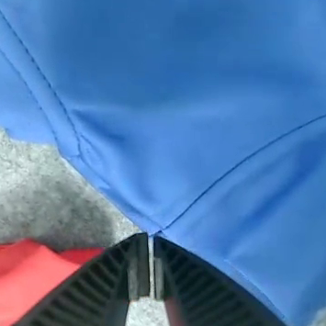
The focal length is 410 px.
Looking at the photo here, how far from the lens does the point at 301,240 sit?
0.604 feet

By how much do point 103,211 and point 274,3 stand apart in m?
0.118

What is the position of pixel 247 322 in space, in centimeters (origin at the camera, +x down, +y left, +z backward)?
(3.5, -1.8, -8.9)

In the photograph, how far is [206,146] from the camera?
174mm

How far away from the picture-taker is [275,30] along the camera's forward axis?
0.545ft

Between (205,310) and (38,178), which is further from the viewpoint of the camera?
(38,178)

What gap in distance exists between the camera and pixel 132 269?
117 millimetres

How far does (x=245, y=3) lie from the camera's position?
167 mm

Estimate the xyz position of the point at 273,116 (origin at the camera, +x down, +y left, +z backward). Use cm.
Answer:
(-1.9, -4.5, -17.1)

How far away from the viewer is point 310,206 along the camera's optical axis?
0.593ft

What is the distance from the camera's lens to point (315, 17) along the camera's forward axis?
0.168m

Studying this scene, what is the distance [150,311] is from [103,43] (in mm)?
138

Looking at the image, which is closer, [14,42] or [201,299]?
[201,299]

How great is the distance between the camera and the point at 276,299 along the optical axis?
191mm

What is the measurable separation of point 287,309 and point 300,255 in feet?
0.093

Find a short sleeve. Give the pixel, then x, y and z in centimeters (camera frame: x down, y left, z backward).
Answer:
[19,74], at (-3.7, 5.9, -17.4)

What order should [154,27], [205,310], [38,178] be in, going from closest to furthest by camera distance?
[205,310] < [154,27] < [38,178]

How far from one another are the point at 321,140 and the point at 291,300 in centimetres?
7.7
